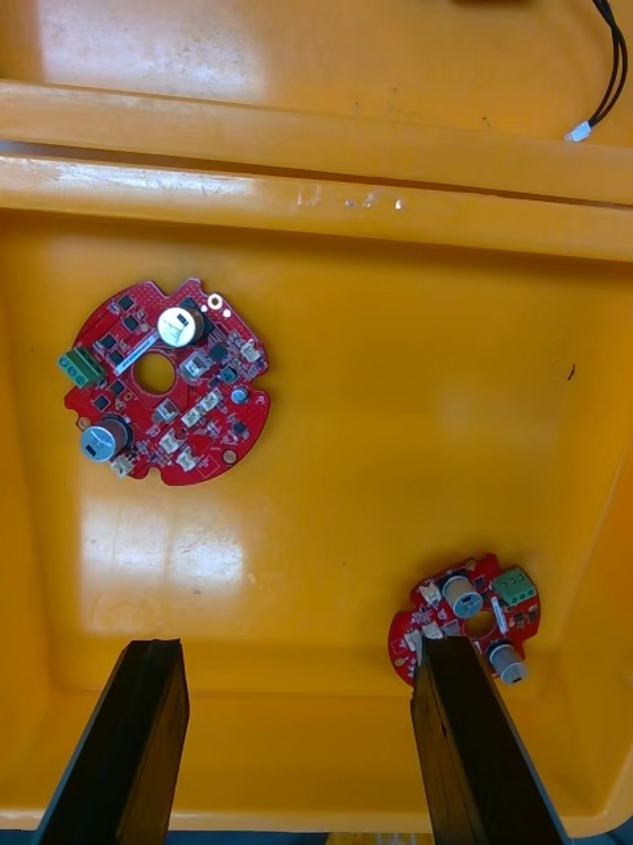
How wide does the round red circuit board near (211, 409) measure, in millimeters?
about 91 mm
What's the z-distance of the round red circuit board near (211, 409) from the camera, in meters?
about 0.234 m
